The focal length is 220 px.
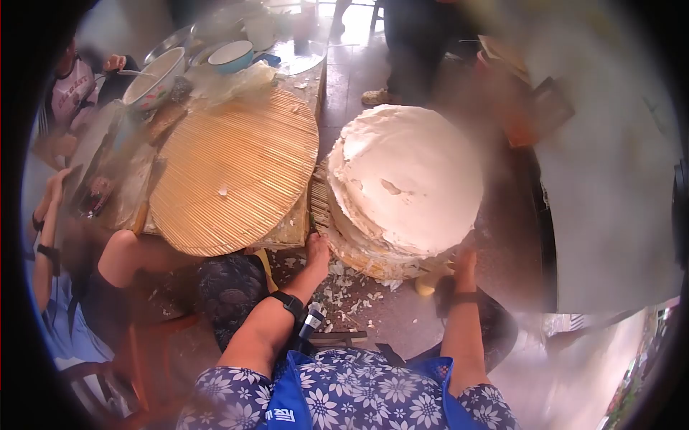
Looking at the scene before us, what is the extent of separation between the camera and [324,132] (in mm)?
978

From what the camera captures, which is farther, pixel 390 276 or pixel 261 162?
pixel 390 276

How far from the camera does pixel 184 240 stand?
0.326m

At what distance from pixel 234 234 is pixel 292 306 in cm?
16.9

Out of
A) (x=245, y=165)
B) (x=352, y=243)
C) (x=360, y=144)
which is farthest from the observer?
(x=352, y=243)

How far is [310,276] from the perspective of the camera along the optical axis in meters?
0.429

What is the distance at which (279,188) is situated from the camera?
1.238 feet

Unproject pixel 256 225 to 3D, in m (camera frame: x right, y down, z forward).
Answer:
(-0.172, 0.021, 0.355)

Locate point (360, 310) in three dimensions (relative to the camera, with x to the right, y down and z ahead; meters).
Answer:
(0.021, 0.363, 0.770)

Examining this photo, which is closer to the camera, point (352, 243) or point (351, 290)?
point (352, 243)

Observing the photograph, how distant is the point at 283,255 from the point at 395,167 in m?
0.567

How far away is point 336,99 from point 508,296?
1.337m

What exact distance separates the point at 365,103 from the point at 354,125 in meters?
0.706

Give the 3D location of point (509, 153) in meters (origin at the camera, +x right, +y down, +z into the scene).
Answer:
(0.834, -0.327, 0.938)

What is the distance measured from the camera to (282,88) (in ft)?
1.546

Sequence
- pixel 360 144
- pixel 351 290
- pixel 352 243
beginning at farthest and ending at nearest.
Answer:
pixel 351 290 > pixel 352 243 > pixel 360 144

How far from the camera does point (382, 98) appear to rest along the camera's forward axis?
1.046 meters

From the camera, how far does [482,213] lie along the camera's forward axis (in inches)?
37.21

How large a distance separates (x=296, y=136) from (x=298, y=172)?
0.278ft

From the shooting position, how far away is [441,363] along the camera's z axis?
0.274m

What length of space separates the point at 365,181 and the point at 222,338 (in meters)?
0.410

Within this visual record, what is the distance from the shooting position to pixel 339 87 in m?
1.081

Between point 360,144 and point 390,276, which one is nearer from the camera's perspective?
point 360,144
